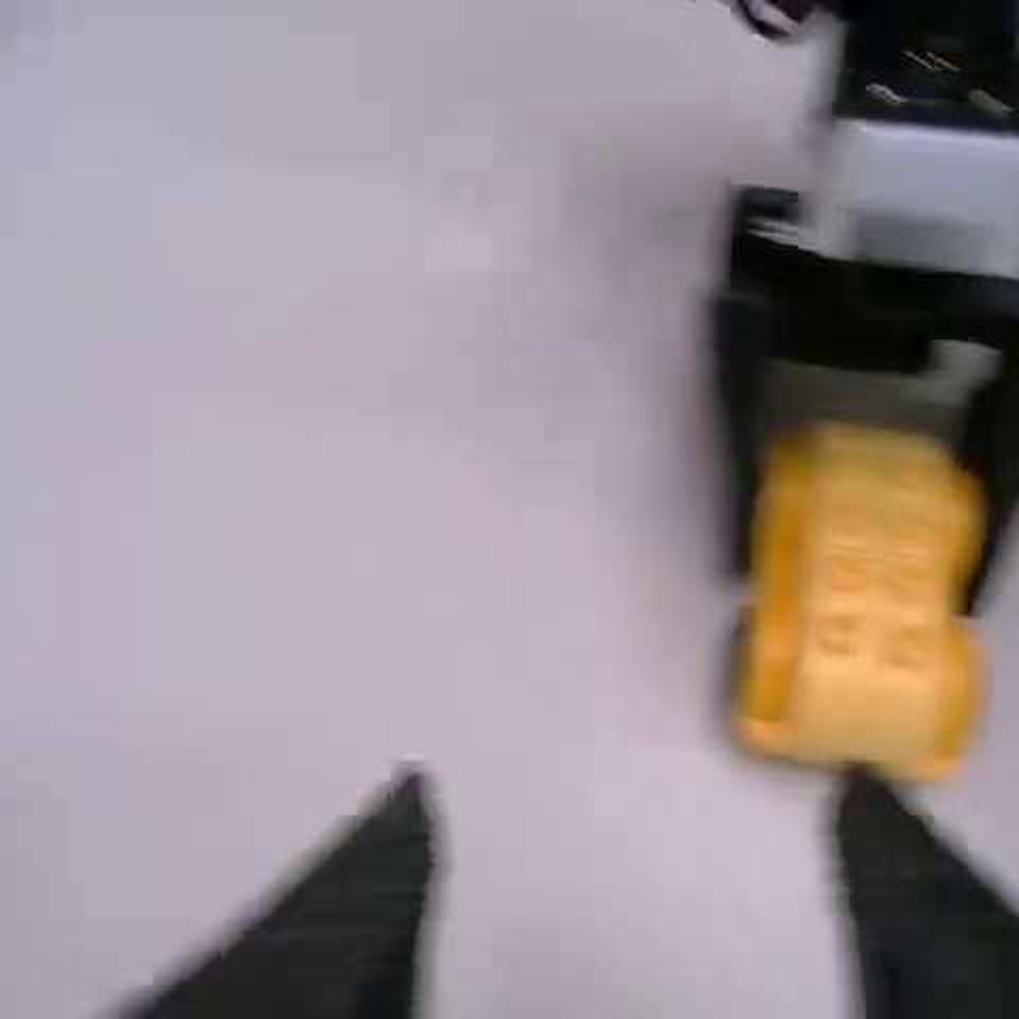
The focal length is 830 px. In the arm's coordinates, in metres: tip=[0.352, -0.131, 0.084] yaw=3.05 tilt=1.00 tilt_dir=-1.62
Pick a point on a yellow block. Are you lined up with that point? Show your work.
Yellow block: at (860, 663)
Going straight down, the gripper lands at: (644, 920)
Error right in the picture ~ 0.052 m
Error up in the picture ~ 0.050 m
Picture right, in the arm's axes = (cos(yaw), sin(yaw)) = (cos(3.05), sin(3.05)) = (-0.996, 0.091)
Picture up, in the arm's axes = (-sin(yaw), cos(yaw)) = (-0.091, -0.996)
Move = error right * picture right + error up * picture up = 0.052 * (-0.996, 0.091) + 0.050 * (-0.091, -0.996) = (-0.056, -0.045) m
Goal = tip + move = (0.352, -0.131) + (-0.056, -0.045) = (0.296, -0.176) m
Length of the move = sqrt((-0.056)**2 + (-0.045)**2) = 0.072 m
Lined up (within 0.02 m)? 0.072 >= 0.02, so no
